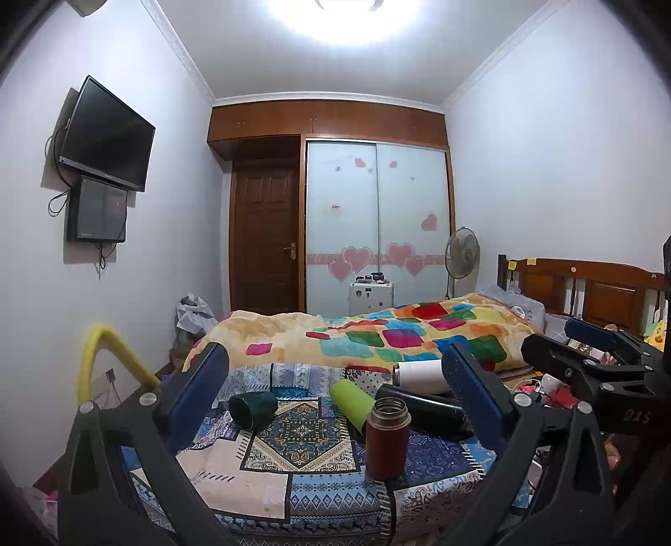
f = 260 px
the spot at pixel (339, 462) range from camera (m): 0.3
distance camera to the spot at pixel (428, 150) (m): 2.4
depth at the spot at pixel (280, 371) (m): 0.7
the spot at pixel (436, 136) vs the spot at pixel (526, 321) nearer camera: spot at pixel (526, 321)
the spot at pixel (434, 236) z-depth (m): 2.4
